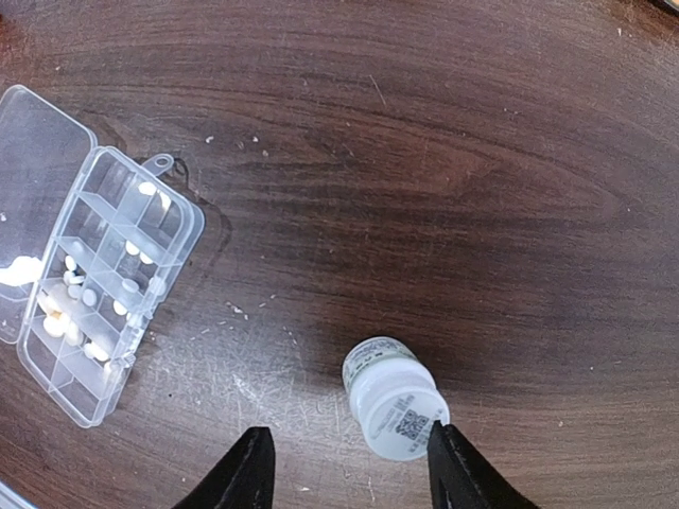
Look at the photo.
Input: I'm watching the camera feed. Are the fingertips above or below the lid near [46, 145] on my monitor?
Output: Below
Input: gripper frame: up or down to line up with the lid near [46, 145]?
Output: Up
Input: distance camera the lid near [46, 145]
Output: Around 5.9 in
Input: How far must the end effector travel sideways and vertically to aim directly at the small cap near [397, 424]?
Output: 0.5 in to the right and 0.2 in up
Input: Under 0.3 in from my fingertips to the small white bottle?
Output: No
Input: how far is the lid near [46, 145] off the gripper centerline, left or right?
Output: 6.8 in to the left
